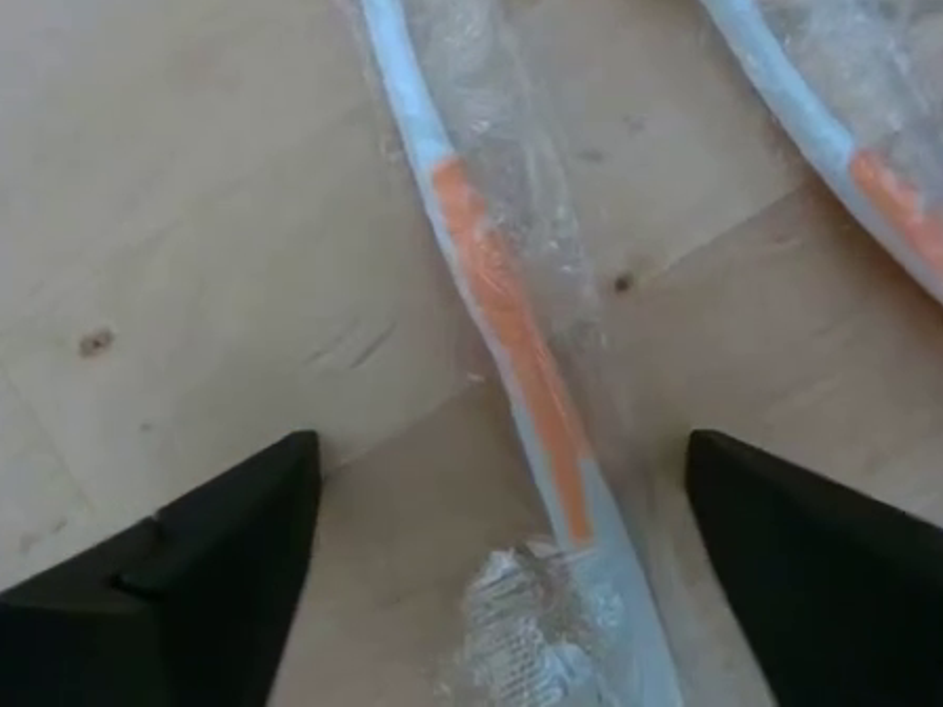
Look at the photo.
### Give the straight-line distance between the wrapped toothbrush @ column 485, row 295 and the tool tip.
2.7 centimeters.

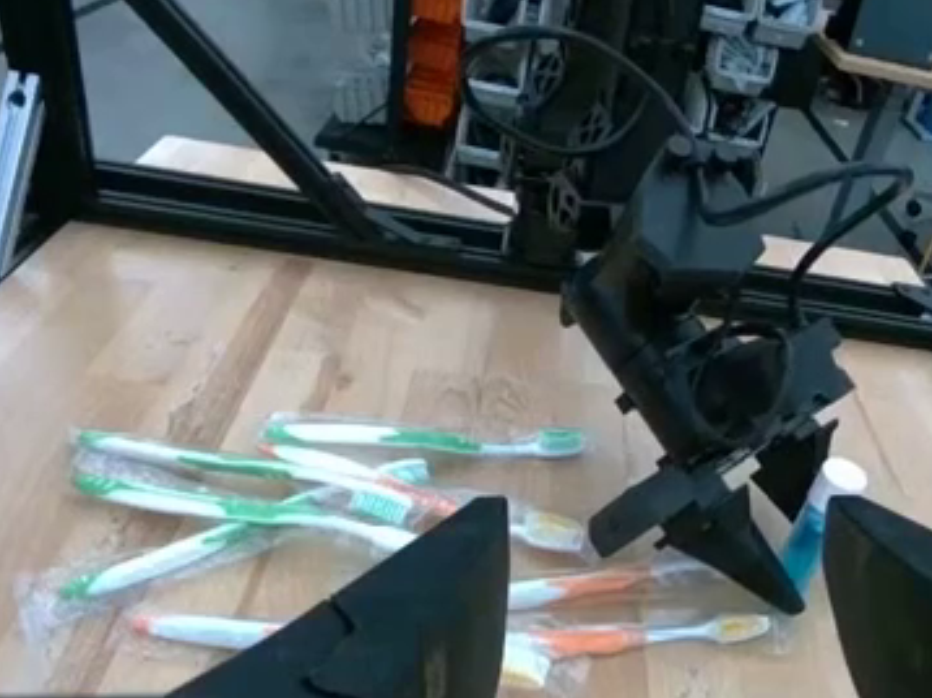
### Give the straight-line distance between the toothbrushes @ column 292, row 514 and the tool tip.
36.0 centimeters.

